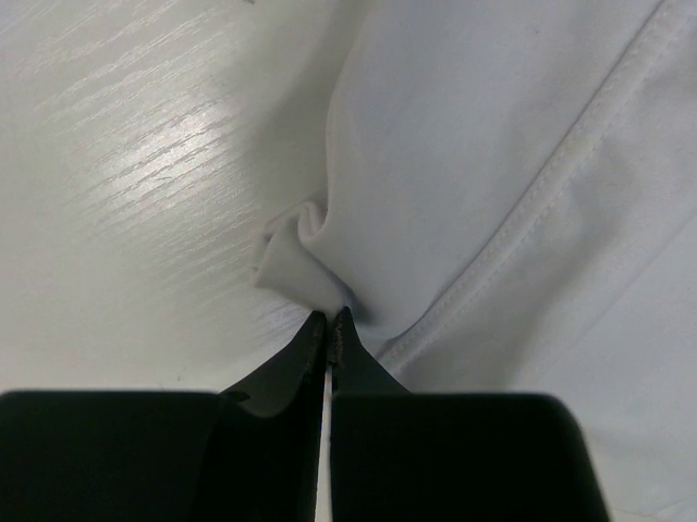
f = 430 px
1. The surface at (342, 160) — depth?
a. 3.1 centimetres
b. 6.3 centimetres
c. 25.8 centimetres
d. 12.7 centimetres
d.
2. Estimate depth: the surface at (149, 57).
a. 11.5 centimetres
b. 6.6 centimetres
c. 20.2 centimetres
a.
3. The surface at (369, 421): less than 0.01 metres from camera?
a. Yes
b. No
b.
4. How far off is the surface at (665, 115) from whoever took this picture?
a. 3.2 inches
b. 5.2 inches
b.
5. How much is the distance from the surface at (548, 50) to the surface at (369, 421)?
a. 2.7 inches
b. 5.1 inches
b.
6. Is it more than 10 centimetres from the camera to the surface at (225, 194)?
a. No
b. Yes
b.
